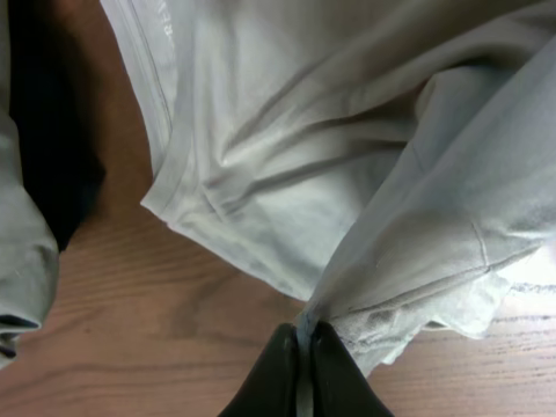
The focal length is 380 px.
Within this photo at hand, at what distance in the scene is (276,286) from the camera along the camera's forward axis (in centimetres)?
24.2

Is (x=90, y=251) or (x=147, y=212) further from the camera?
(x=90, y=251)

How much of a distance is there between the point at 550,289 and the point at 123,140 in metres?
0.26

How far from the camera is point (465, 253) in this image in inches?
6.37

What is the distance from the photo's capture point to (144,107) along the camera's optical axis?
0.23 m

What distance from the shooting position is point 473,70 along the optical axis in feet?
0.51

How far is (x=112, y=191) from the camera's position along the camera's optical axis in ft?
0.88

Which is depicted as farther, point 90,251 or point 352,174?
point 90,251

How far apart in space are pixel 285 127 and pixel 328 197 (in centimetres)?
4.4

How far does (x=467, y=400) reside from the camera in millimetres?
237

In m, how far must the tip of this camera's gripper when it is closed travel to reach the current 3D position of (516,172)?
0.12

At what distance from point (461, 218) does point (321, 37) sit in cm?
10.6

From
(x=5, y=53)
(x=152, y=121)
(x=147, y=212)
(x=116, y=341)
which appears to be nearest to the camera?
(x=5, y=53)

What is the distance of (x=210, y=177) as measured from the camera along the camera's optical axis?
0.23 meters

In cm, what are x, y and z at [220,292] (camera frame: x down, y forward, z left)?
(6.0, 27.3, 4.0)

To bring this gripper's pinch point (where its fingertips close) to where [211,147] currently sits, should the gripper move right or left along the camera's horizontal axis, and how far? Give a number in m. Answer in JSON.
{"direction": "left", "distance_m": 0.044}

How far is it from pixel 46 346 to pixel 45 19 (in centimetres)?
30.7

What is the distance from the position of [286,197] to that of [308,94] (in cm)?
5.8

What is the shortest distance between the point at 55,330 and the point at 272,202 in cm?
28.0

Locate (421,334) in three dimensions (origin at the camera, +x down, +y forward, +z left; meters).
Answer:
(0.079, 0.230, -0.090)

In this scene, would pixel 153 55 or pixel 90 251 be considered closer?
pixel 153 55

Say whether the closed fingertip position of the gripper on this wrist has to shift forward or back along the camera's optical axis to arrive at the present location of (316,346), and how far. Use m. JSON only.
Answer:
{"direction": "back", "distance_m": 0.018}

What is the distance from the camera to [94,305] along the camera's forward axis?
0.33 meters

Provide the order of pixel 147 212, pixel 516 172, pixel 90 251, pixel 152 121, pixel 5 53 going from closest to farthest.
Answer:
pixel 516 172 < pixel 5 53 < pixel 152 121 < pixel 147 212 < pixel 90 251

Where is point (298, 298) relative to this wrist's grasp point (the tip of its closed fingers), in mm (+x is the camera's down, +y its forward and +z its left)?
(23, 143, -7)

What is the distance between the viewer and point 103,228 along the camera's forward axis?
11.21 inches

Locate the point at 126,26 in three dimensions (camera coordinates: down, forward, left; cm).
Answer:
(-9.9, 21.0, 8.2)
